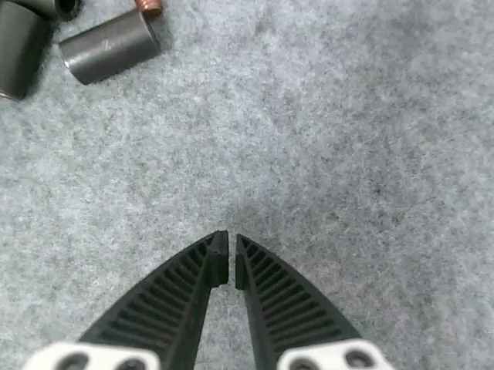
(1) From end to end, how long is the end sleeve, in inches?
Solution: 1.4 in
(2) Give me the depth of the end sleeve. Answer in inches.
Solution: 5.2 in
